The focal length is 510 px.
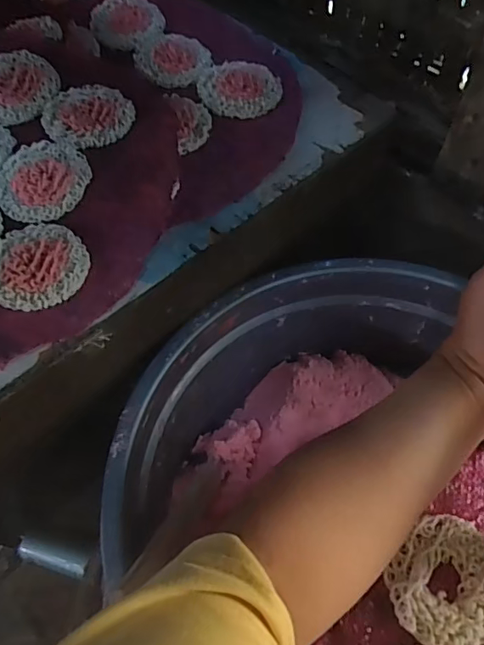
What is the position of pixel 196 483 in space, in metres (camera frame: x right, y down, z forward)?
(-0.040, 0.142, 0.449)

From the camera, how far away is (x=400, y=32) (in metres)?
0.66

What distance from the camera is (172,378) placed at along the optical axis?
17.23 inches

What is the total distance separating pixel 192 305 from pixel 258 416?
0.627 ft

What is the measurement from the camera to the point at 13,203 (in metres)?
0.42

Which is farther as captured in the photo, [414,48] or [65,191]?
[414,48]

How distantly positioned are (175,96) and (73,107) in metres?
0.10

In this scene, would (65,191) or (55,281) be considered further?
(65,191)

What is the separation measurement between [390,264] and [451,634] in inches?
11.70

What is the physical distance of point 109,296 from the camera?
37.7 centimetres

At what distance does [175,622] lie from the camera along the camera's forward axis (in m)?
0.21

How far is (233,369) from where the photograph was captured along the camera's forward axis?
0.52m

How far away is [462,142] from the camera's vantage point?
1.721 feet

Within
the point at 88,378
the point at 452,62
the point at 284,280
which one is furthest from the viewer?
the point at 452,62

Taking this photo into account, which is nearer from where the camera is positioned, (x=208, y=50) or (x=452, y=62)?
(x=208, y=50)

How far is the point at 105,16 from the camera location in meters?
0.55

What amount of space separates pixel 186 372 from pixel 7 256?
174 millimetres

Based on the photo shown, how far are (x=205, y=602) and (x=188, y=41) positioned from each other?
52.3 centimetres

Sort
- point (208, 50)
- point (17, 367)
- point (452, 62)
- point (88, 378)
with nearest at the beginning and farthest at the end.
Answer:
point (17, 367)
point (88, 378)
point (208, 50)
point (452, 62)

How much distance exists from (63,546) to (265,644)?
0.40 m

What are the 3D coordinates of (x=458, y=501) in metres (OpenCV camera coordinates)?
(0.155, 0.128, 0.370)

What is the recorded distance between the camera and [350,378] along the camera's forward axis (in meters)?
0.54

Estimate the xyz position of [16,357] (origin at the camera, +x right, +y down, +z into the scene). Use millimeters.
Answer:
(-155, 24, 348)
